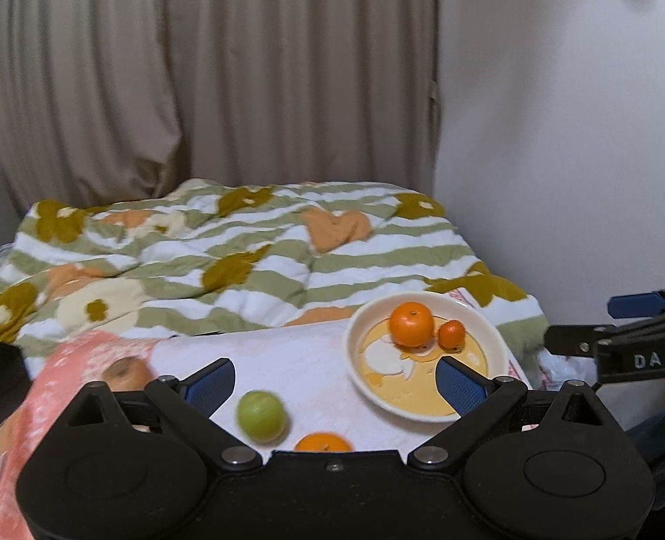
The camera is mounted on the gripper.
Is the point at column 261, row 25 further away from the camera than the point at column 458, row 452? Yes
Is the point at column 142, row 326 further away from the camera than the point at column 391, row 359? Yes
Is the point at column 571, row 261 further away from the camera than the point at column 544, row 257? No
How much distance separates the camera from the point at column 286, row 190? Reply in plain English. About 125.7 cm.
